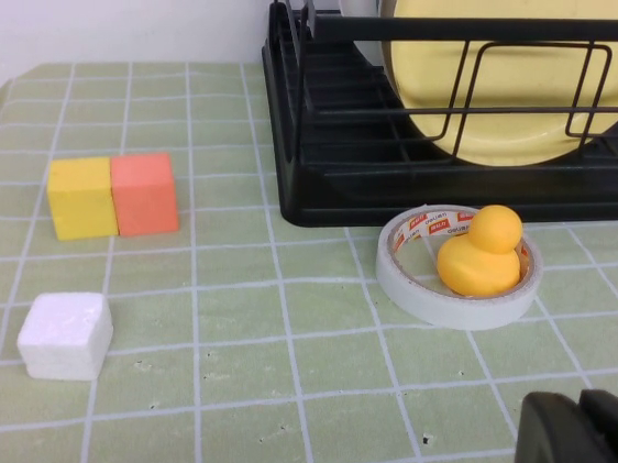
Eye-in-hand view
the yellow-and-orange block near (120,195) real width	2.0 inches
